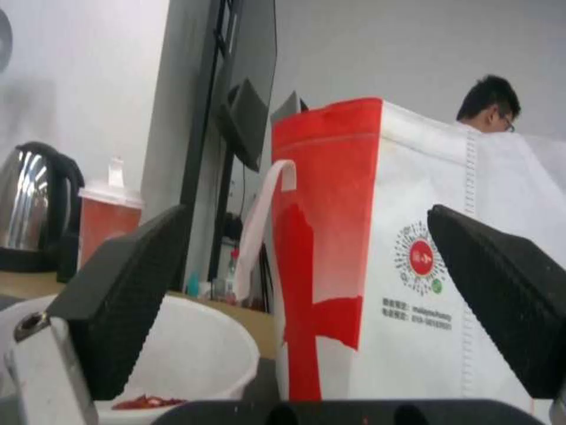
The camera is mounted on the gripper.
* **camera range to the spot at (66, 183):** 738 mm
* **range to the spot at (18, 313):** 259 mm
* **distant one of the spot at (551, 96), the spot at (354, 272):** The spot at (551, 96)
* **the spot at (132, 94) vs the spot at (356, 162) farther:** The spot at (132, 94)
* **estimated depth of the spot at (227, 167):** 1378 mm
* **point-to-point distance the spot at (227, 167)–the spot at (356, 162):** 1195 mm
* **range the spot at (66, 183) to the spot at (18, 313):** 592 mm
